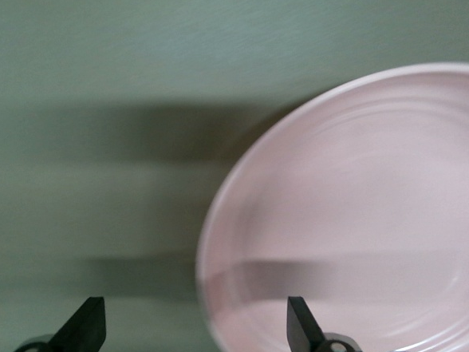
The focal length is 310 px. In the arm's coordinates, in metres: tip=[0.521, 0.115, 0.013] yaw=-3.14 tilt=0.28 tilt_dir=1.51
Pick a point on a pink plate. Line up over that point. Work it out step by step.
Pink plate: pixel (342, 211)
Where the gripper would land: (199, 276)
Gap right in the image ≈ 0.079 m
Gap up in the image ≈ 0.044 m
Image right, in the arm's axes = (cos(yaw), sin(yaw)) = (cos(-3.14), sin(-3.14)) = (-1.000, -0.002)
Image up, in the arm's axes = (-sin(yaw), cos(yaw)) = (0.002, -1.000)
Move = gap right · image right + gap up · image up = 0.079 · (-1.000, -0.002) + 0.044 · (0.002, -1.000) = (-0.079, -0.044) m
New position = tip + move = (0.521, 0.115) + (-0.079, -0.044) = (0.442, 0.071) m
Distance to move = √((-0.079)² + (-0.044)²) = 0.090 m
Lined up before moving (within 0.02 m)? 0.090 ≥ 0.02, so no
